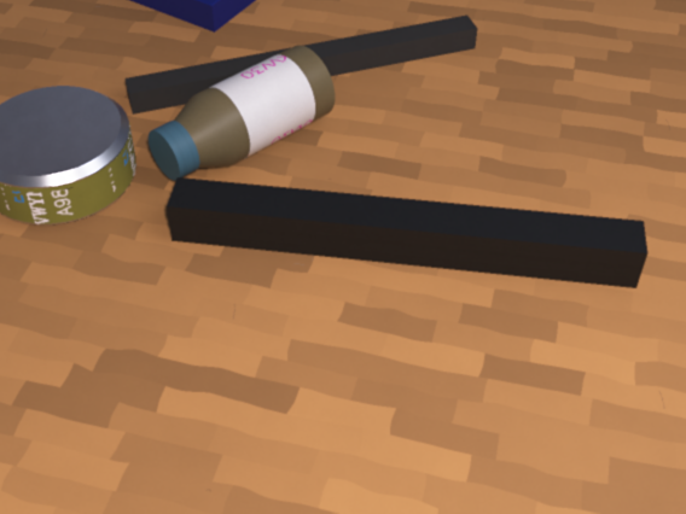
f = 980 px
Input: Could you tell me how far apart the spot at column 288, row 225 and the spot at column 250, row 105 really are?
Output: 7.9 cm
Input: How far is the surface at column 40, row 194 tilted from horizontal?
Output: 90 degrees
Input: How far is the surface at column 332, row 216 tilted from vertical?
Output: 88 degrees
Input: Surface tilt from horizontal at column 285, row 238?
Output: 90 degrees
